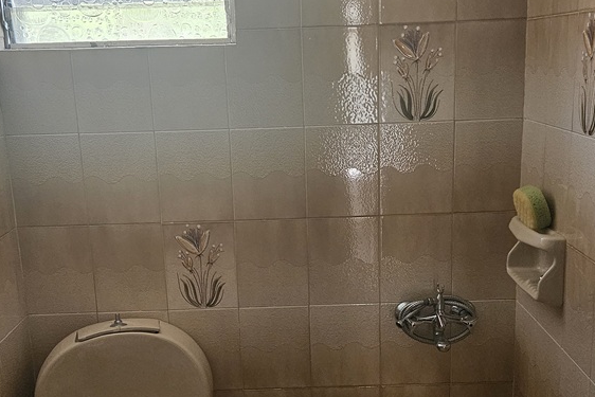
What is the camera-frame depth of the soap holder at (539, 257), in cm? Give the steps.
Edges: (514, 216), (559, 308)
Actual size parallel to the image plane ~ 24.8 cm
Size in the image = sqrt((559 - 514)**2 + (308 - 216)**2) = 102 px
Focal length ~ 840 px
Distance from the camera = focal length * actual size / size in the image = 840 * 24.8 / 102 = 204.2 cm
